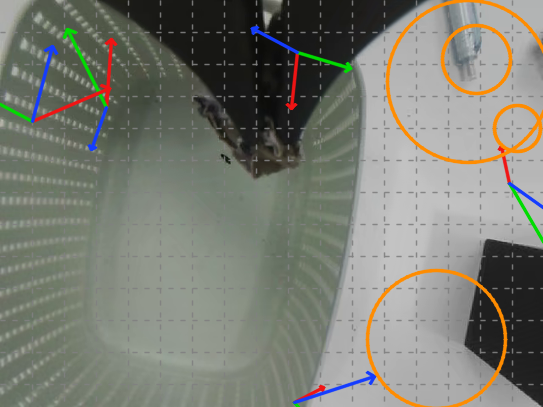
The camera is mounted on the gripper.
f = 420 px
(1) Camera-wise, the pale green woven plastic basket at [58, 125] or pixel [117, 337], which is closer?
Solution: the pale green woven plastic basket at [58, 125]
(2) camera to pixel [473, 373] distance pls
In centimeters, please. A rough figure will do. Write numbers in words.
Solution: twenty-seven centimetres
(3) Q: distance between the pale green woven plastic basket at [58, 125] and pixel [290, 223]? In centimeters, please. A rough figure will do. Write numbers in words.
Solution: fourteen centimetres
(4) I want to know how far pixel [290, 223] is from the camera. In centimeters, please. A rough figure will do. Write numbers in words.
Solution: twenty-six centimetres
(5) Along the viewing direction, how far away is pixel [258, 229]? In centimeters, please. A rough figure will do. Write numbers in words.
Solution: twenty-six centimetres
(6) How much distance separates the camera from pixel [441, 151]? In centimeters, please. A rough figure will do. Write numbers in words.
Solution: twenty-six centimetres
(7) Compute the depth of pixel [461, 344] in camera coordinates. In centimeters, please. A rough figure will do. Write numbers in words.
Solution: twenty-seven centimetres
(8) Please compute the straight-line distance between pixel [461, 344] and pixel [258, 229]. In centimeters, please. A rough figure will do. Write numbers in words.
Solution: fifteen centimetres
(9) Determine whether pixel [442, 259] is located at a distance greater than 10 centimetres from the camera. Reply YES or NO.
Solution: YES
